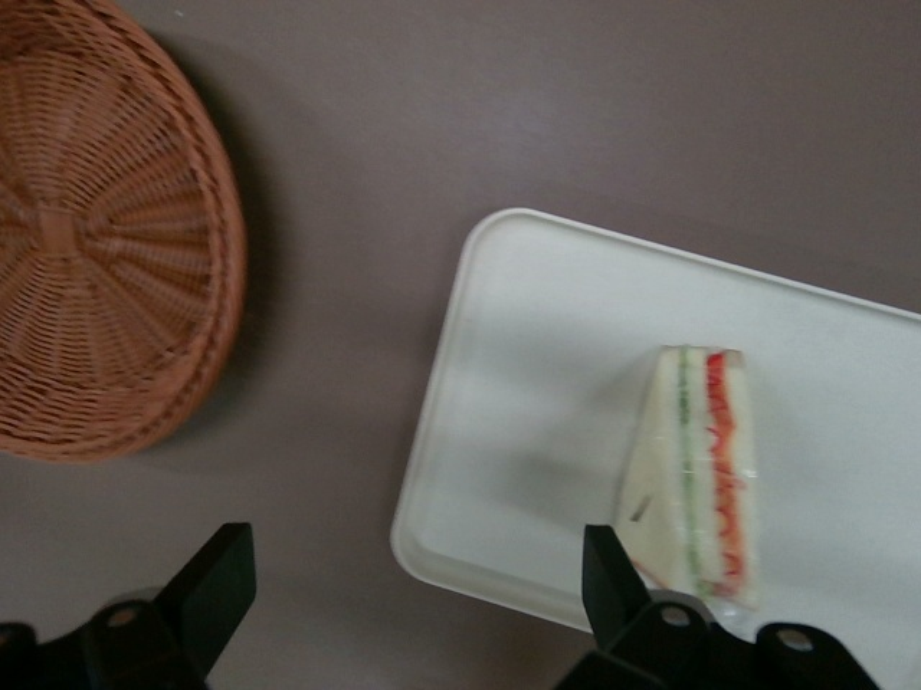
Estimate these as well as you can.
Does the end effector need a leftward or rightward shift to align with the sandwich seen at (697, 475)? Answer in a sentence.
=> Relative to my fingers, the sandwich seen at (697, 475) is on my right.
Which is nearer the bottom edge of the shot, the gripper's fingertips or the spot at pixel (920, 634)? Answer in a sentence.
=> The spot at pixel (920, 634) is nearer the bottom of the shot than the gripper's fingertips.
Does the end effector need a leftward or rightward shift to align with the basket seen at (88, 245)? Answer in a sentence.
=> Relative to my fingers, the basket seen at (88, 245) is on my left.
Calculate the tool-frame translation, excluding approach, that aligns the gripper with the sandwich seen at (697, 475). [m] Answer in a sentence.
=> To center the sandwich seen at (697, 475) on the tool axis, the gripper moves 0.14 m right and 0.04 m down.
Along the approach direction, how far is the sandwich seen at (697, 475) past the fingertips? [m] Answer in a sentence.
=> The gripper's remaining advance to be level with the sandwich seen at (697, 475) is 0.13 m.
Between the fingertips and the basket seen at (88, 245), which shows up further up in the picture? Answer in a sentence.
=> In the picture, the basket seen at (88, 245) appears further up.
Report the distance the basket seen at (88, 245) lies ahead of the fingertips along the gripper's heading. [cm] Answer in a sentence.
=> Only counting the approach direction, the basket seen at (88, 245) is forward of the fingertip plane by 22 cm.
